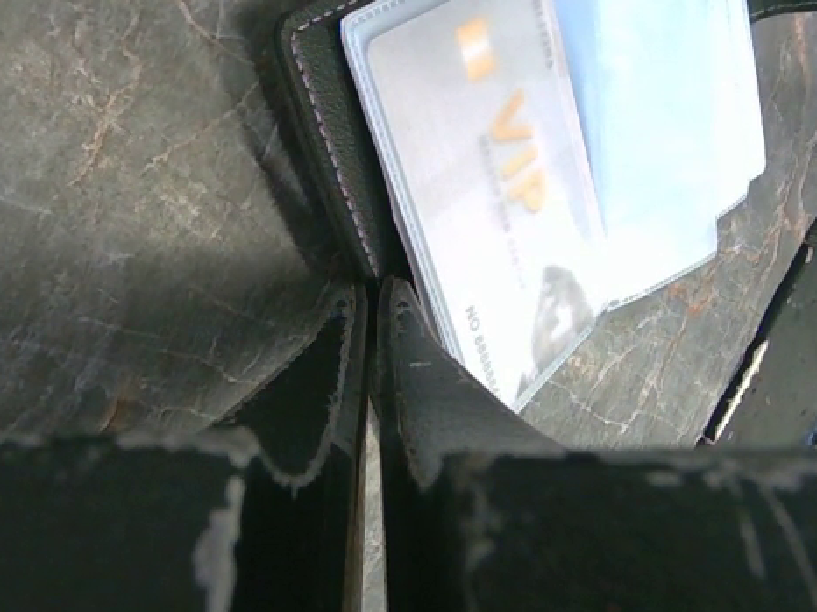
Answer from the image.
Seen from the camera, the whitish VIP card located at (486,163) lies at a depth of 16.0 cm.
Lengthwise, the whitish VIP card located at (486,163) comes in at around 8.8 cm.
